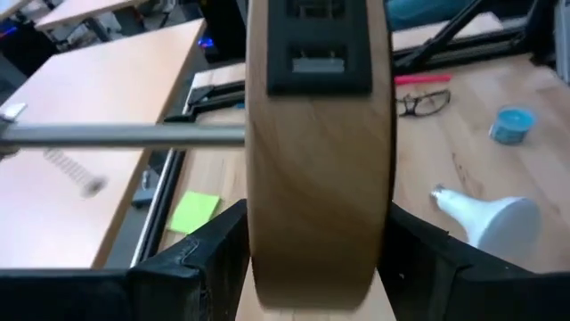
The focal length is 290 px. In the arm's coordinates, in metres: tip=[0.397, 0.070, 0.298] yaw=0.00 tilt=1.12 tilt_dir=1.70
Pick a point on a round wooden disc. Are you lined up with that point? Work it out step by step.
Round wooden disc: at (320, 152)
Going straight down, the gripper lands at: (313, 213)
Gap right in the picture ≈ 0.010 m
Gap up in the picture ≈ -0.020 m, after correcting for the viewing angle (in raw pixels, the point is above the landing spot)
Picture right, in the arm's axes = (cos(yaw), sin(yaw)) = (cos(0.00), sin(0.00)) = (1.000, 0.000)
Picture up, in the arm's axes = (-sin(yaw), cos(yaw)) = (0.000, 1.000)
Move = gap right × picture right + gap up × picture up = 0.010 × (1.000, 0.000) + (-0.020) × (0.000, 1.000) = (0.010, -0.020) m
Target = tip + move = (0.397, 0.070) + (0.010, -0.020) = (0.407, 0.050) m
Distance to move = √(0.010² + (-0.020)²) = 0.022 m
Lined up (within 0.02 m)? 0.022 ≥ 0.02, so no
